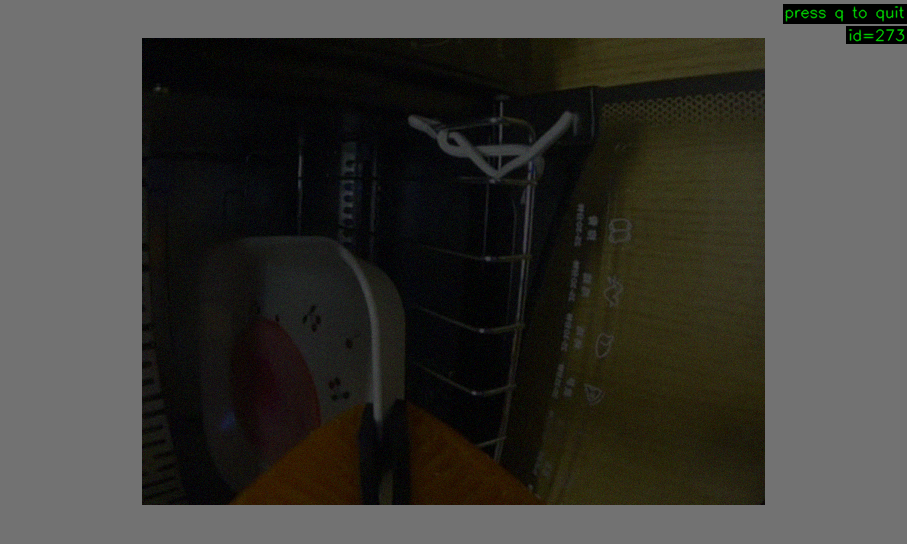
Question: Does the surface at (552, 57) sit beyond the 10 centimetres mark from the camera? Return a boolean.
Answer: true

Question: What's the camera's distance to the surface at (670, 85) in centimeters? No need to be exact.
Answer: 12 centimetres.

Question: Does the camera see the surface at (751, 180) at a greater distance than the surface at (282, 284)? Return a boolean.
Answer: false

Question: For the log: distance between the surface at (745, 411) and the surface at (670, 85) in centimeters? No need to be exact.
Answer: Approximately 13 centimetres.

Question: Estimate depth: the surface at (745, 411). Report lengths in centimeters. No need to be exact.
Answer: Looks like 14 centimetres.

